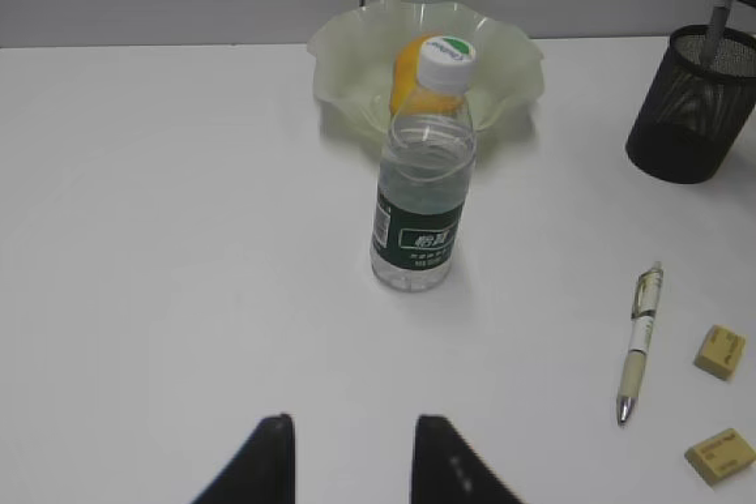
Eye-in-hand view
1. If you faced the camera, which of your ears, right or left, would be nearer to the yellow eraser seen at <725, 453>?
left
2. If you rotated this photo by 180 degrees, would the bottle seen at <430, 149> be the higher of the two, compared with the yellow eraser?
no
3. If the camera had to dodge the yellow eraser, which way should it dodge, right or left?
left
